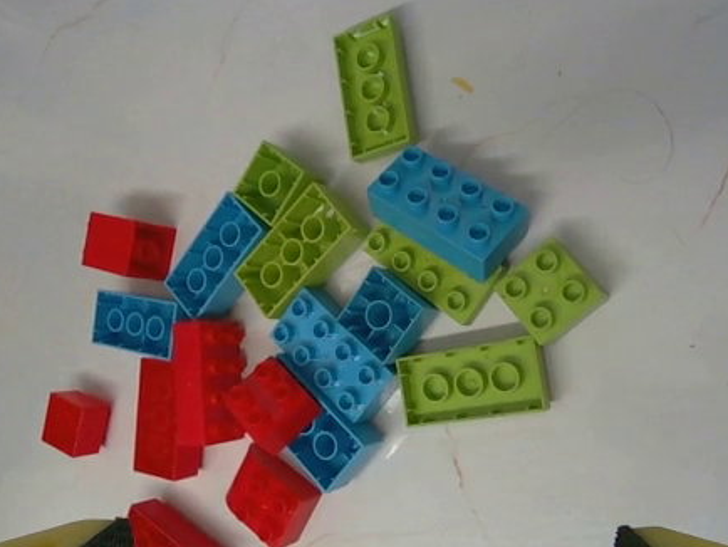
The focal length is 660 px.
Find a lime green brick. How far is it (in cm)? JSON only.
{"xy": [552, 294], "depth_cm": 26.2}
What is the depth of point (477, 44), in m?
0.30
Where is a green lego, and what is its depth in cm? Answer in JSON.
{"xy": [495, 378], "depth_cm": 28.2}
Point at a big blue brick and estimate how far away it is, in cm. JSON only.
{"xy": [428, 200], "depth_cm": 27.9}
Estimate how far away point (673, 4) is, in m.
0.26
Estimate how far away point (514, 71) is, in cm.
29.1
